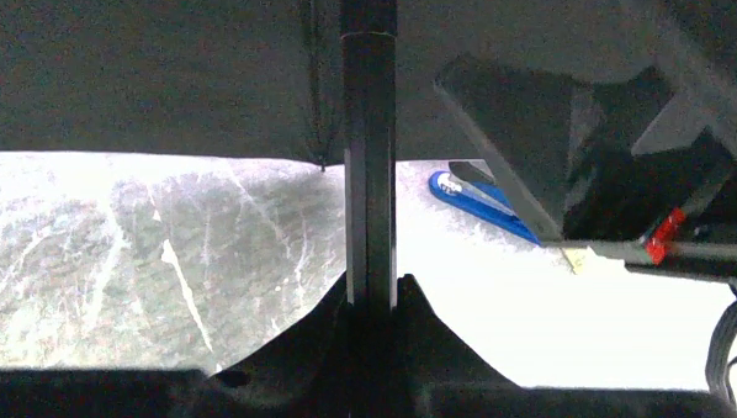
The z-distance from the camera to the shaft @ (370, 144) is 9.7 cm.
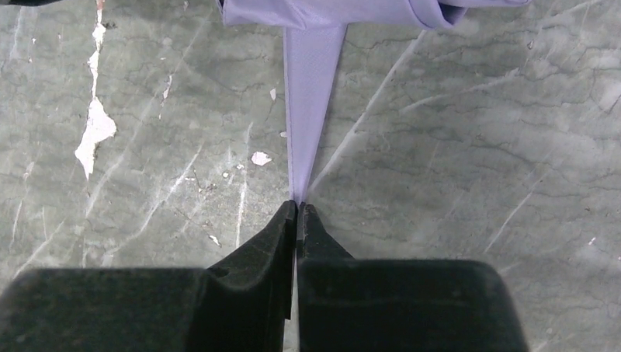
The z-distance from the camera to the thin lavender strap @ (311, 103) is 14.2 cm.
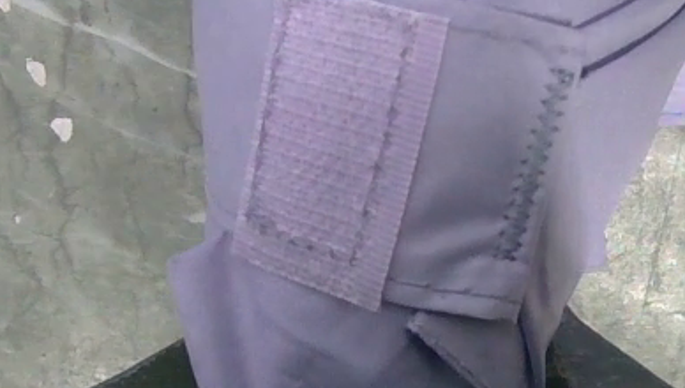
The z-distance from the camera to the umbrella @ (406, 111) is 7.4 cm.
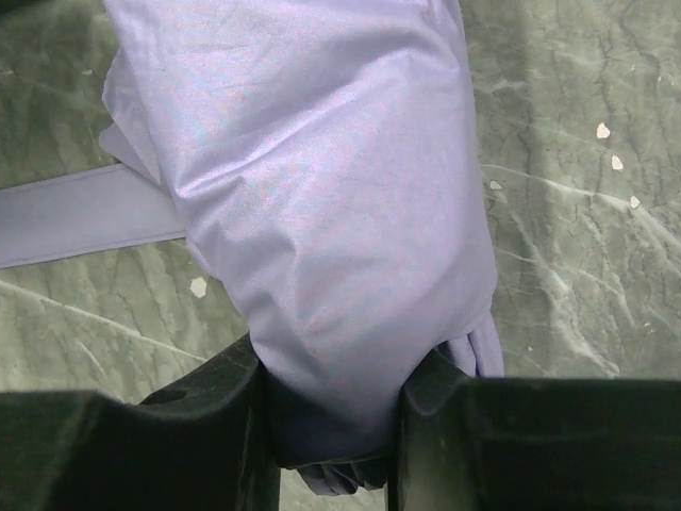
The z-distance from the camera to the spot at (410, 341) is 8.3 cm.
